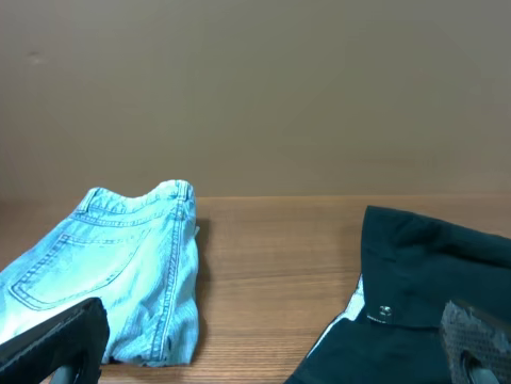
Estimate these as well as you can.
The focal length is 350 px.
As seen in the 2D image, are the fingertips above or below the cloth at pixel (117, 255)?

Below.

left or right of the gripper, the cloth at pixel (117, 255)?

Left.

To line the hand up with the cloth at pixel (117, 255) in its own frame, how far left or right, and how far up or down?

7.6 inches left, 7.1 inches down.

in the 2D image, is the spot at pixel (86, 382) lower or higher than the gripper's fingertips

Lower.

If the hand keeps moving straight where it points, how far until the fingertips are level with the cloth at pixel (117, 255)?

10.7 inches.

